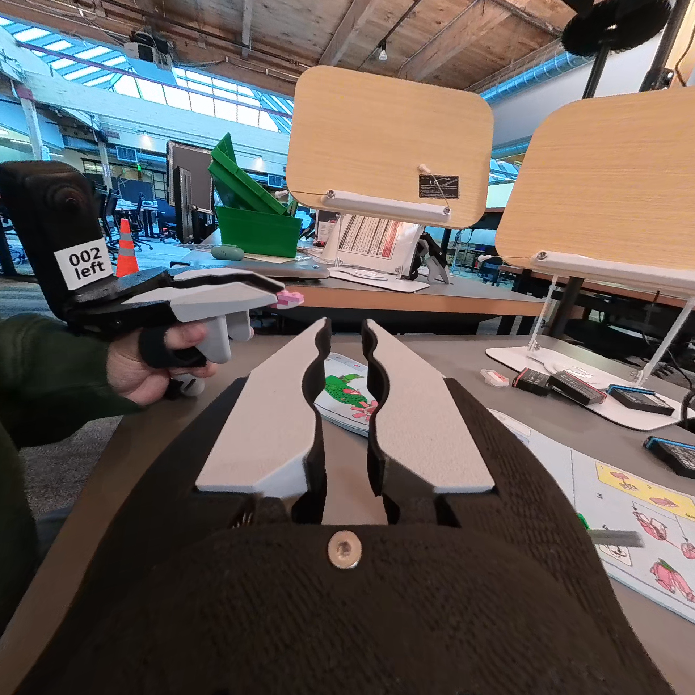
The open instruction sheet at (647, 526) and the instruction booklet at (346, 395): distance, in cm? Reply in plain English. ~24.8 centimetres
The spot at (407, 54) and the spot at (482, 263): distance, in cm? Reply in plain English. ~338.9 centimetres
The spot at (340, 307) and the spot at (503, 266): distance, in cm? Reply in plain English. ~198.5 centimetres
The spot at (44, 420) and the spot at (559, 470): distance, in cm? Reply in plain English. ~41.9 centimetres
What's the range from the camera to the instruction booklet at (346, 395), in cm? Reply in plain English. Close to 31.1 centimetres.
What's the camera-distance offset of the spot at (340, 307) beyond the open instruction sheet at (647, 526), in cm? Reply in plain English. The gap is 27.1 centimetres.
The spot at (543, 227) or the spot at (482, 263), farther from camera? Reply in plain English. Looks like the spot at (482, 263).
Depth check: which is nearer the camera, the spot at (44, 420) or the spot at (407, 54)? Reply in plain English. The spot at (44, 420) sits closer.
